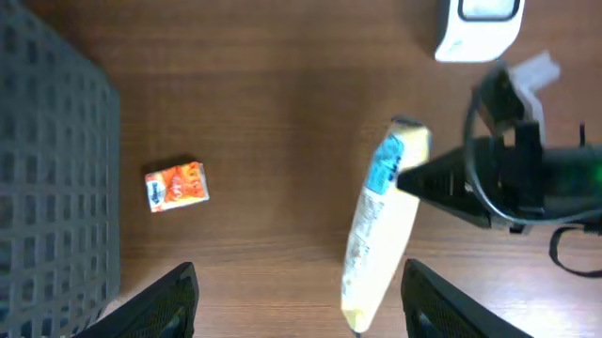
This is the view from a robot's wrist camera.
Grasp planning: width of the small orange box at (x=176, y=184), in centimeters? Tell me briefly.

The small orange box at (x=176, y=184) measures 5.4 cm across.

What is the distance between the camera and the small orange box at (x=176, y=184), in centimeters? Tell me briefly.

The small orange box at (x=176, y=184) appears at a camera distance of 40.5 cm.

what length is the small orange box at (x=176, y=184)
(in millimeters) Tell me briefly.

The estimated length of the small orange box at (x=176, y=184) is 78 mm.

